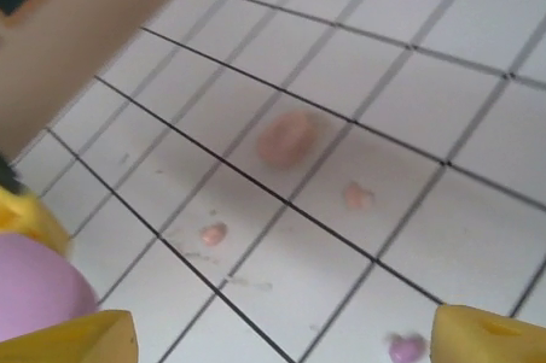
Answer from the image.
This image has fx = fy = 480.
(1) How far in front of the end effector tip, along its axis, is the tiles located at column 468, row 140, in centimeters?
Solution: 29.3 centimeters
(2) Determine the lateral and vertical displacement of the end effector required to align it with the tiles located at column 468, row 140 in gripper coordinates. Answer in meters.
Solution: 0.159 meters right and 0.092 meters down
